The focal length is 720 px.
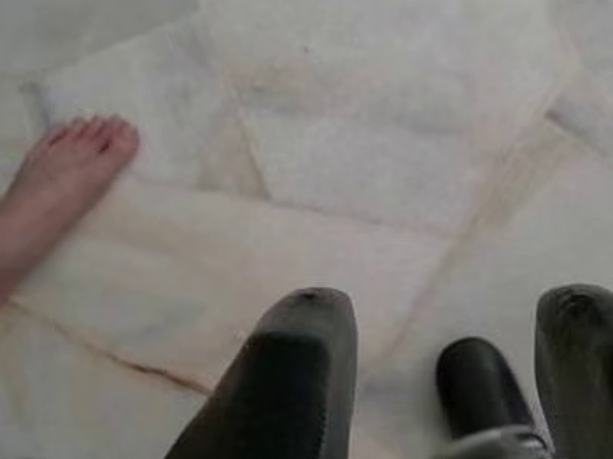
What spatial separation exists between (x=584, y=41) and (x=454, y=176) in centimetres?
18.8

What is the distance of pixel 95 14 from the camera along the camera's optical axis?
83.9cm

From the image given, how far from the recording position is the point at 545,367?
95 millimetres

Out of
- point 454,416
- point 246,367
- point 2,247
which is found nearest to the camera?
point 246,367

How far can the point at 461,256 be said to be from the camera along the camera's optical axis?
2.167 feet

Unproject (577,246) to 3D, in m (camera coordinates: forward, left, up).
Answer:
(0.636, -0.255, -0.015)

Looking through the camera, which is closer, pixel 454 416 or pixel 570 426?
pixel 570 426

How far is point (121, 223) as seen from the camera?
0.768 meters

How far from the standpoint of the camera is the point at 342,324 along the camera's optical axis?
8.5 centimetres

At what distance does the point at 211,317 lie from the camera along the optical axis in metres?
0.718

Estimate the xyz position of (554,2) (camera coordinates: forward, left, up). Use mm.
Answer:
(692, -250, 230)

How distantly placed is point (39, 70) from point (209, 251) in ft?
1.013

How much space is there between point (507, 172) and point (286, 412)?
0.637 meters

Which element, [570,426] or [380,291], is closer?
[570,426]

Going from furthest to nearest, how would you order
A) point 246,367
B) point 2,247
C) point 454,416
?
1. point 2,247
2. point 454,416
3. point 246,367

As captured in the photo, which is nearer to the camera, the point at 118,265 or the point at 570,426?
the point at 570,426

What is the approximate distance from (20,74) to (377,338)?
52.0 centimetres

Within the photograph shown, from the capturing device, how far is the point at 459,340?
63.4cm

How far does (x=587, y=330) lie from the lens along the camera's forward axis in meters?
0.077

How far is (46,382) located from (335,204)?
1.165 feet

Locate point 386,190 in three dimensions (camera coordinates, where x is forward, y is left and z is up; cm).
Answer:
(69.3, -8.0, 3.9)

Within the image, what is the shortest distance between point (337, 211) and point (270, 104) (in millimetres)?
137

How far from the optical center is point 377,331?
668 millimetres
